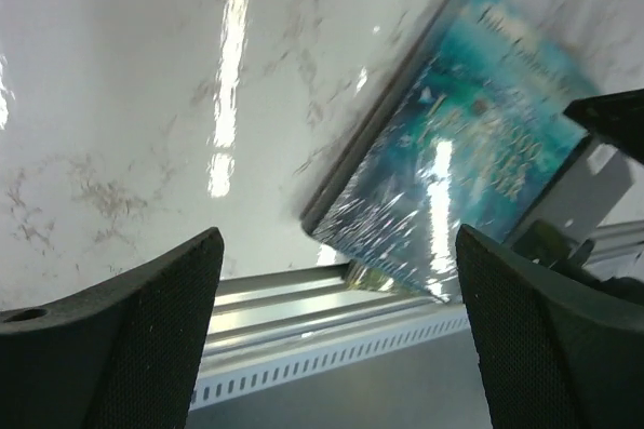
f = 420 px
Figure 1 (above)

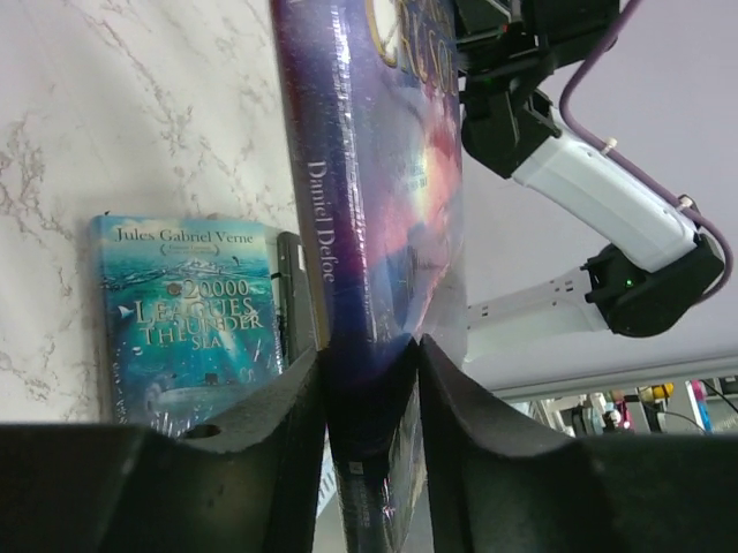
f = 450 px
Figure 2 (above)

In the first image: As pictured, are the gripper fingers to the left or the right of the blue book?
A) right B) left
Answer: B) left
